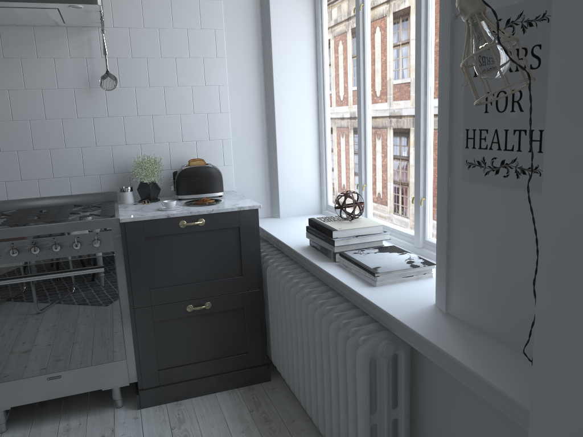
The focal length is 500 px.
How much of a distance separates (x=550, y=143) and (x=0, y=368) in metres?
2.56

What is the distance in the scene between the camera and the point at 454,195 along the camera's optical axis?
1.56 m

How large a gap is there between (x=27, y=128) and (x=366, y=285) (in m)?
2.12

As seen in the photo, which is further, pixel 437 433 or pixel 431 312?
pixel 437 433

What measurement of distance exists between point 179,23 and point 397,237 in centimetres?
180

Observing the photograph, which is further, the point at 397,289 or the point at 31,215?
the point at 31,215

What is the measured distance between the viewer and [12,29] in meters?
2.73

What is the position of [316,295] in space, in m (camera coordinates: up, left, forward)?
(-0.33, -0.11, 2.20)

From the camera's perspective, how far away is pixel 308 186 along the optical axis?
3366 mm

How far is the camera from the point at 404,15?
2.33 metres

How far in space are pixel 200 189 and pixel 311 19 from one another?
4.22 ft

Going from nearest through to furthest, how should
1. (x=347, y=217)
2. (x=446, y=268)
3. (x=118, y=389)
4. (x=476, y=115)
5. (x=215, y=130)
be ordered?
(x=476, y=115)
(x=446, y=268)
(x=347, y=217)
(x=118, y=389)
(x=215, y=130)

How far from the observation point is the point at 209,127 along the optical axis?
10.4ft

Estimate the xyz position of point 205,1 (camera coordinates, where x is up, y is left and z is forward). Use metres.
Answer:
(1.30, 0.52, 3.03)

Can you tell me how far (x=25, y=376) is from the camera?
8.11ft

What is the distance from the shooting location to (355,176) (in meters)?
2.98

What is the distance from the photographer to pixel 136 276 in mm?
2564

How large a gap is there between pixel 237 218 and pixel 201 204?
244 mm

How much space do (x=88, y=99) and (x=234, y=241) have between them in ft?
3.94

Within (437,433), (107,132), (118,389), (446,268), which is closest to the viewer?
(446,268)

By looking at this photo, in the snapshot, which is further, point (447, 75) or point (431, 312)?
point (431, 312)

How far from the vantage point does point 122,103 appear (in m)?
2.97

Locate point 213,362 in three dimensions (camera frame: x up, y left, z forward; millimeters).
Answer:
(-793, 428, 2784)
